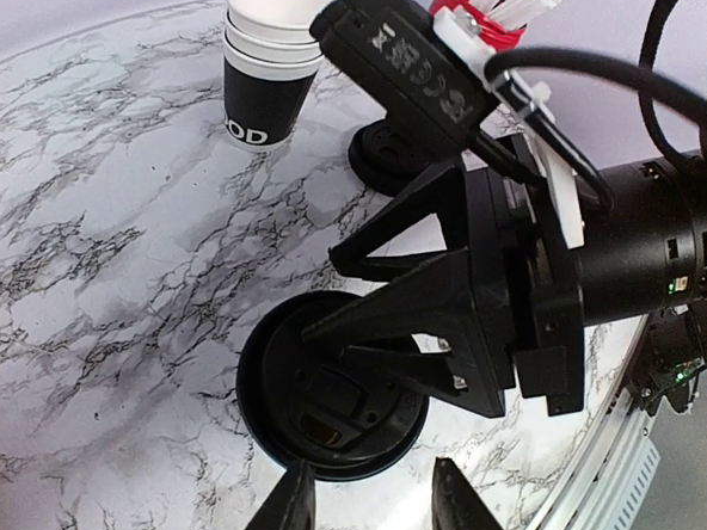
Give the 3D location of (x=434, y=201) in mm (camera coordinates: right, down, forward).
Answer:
(34, -27, 167)

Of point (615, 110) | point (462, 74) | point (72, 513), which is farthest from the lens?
point (615, 110)

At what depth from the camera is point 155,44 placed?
0.389m

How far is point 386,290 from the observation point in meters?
0.133

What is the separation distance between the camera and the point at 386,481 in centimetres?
25.8

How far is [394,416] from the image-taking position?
163mm

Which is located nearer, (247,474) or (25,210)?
(247,474)

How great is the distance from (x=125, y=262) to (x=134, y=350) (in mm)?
69

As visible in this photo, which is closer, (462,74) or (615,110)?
(462,74)

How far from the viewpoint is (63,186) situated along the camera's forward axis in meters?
0.281

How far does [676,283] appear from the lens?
104 millimetres

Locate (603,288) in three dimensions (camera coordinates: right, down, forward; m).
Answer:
(0.080, 0.007, 0.112)

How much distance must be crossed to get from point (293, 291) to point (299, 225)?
0.061m

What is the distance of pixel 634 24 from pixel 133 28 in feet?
2.251

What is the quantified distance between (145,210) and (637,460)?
544 millimetres

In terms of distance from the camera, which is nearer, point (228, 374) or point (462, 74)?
point (462, 74)

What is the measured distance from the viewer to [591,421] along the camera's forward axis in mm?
334

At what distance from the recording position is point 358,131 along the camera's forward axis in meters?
0.391

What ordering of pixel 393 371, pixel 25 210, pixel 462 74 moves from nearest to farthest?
pixel 462 74 → pixel 393 371 → pixel 25 210

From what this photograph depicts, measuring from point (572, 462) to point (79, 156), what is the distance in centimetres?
53.2

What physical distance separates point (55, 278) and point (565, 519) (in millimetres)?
470

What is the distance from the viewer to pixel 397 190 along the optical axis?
37.4cm

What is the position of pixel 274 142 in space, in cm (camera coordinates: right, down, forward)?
(-7.2, -11.0, 34.8)
